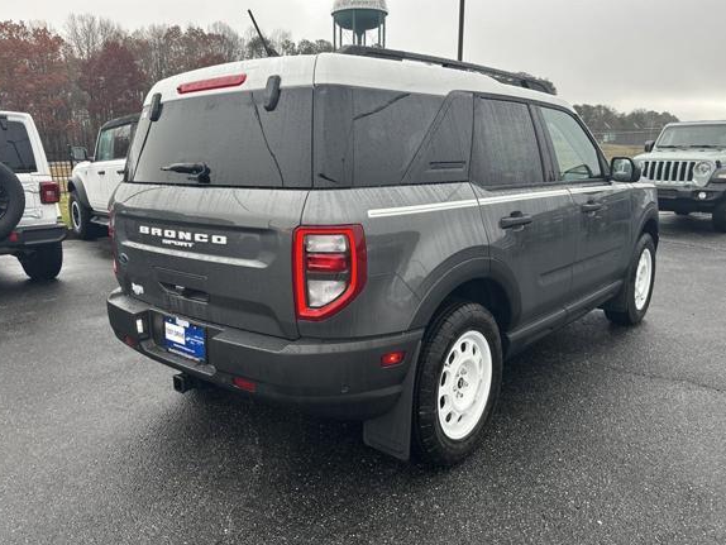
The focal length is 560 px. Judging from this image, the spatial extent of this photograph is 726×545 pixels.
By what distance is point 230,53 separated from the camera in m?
54.1

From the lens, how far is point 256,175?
2.40 m

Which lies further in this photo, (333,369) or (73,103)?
(73,103)

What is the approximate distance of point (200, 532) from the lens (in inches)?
91.6

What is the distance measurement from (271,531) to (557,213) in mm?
2426

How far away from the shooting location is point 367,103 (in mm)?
2373

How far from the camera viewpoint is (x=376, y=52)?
8.74 ft

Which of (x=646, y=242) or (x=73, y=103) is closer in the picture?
(x=646, y=242)

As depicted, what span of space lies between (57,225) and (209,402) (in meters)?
4.01

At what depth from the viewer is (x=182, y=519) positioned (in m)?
2.42

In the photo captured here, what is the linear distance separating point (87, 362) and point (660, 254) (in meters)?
8.19

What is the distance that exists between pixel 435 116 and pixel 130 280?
183 centimetres

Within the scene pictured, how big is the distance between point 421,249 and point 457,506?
118 centimetres

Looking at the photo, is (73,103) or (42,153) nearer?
(42,153)

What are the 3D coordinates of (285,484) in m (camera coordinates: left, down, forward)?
(0.38, 1.03, 2.68)

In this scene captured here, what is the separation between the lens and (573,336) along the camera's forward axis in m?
4.90

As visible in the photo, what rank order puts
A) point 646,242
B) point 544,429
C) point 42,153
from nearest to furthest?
point 544,429, point 646,242, point 42,153

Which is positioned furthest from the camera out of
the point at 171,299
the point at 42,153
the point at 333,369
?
the point at 42,153

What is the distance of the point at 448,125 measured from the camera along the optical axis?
276 centimetres

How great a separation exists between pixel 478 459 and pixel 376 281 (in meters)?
1.29

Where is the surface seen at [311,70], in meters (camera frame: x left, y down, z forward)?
(0.21, -0.83, 2.29)

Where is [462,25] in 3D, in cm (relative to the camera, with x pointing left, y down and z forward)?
(-287, -713, 1630)

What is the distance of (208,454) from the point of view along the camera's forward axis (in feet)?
9.68
